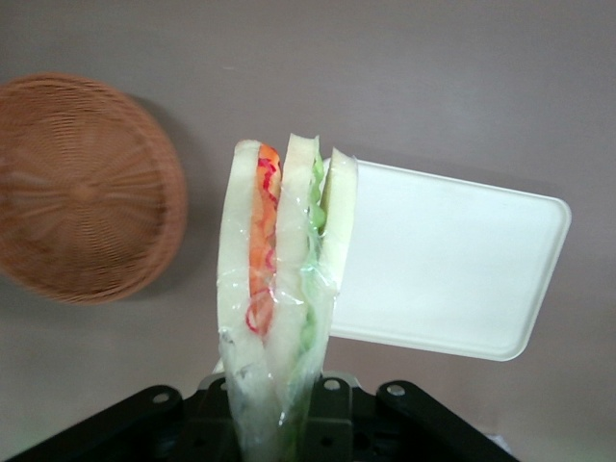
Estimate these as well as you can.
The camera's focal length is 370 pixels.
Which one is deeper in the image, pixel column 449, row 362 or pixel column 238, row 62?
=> Pixel column 449, row 362.
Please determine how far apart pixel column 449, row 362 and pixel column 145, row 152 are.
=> About 55.3cm.
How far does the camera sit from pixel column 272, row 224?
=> About 14.6cm.
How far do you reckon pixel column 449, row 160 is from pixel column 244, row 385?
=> About 48.3cm.
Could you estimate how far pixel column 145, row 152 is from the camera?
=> About 49.4cm.
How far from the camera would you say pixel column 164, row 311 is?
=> About 56.7cm.
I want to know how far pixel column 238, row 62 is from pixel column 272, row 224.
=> About 41.5cm.
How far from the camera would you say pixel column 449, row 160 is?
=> About 52.2cm.
